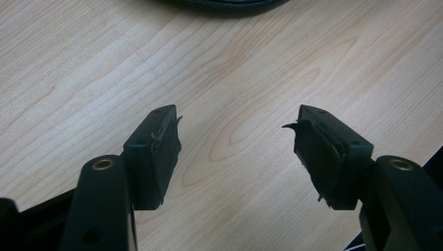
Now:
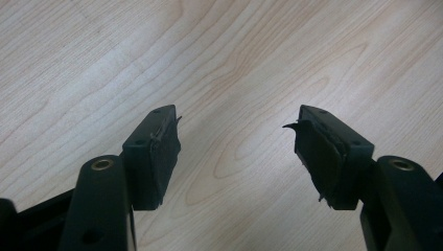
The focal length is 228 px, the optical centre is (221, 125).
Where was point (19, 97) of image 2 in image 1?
[29, 82]
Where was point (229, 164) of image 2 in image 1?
[224, 148]
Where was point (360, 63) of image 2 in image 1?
[350, 56]
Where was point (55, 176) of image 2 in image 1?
[60, 155]
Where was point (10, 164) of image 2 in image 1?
[19, 144]
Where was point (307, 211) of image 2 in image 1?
[298, 195]
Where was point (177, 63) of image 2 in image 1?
[176, 53]
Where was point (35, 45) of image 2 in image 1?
[45, 34]
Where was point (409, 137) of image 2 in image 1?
[396, 127]
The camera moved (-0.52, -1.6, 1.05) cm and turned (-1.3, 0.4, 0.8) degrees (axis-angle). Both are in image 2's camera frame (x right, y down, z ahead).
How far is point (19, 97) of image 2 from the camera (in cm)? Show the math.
Match in image 1: (29, 82)
Lens distortion: small
Without the rotation = (29, 82) rotated by (1.3, -0.4, -0.8) degrees = (25, 79)
Disparity in y = 79 - 97 = -18 px
Pixels from centre = 79 - 125 = -46 px
Depth = (focal length × move down - pixels from centre × move ahead) / disparity = (228 × (-1.6) - (-46) × 1.05) / (-18) = (-364.8 - (-48.3)) / (-18) = -316.5 / (-18) = 17.6 cm
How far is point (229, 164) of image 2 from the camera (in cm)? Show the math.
Match in image 1: (224, 148)
Lens distortion: small
Without the rotation = (224, 148) rotated by (1.3, -0.4, -0.8) degrees = (223, 143)
Disparity in y = 143 - 164 = -21 px
Pixels from centre = 143 - 125 = 18 px
Depth = (focal length × move down - pixels from centre × move ahead) / disparity = (228 × (-1.6) - 18 × 1.05) / (-21) = (-364.8 - 18.9) / (-21) = -383.7 / (-21) = 18.3 cm
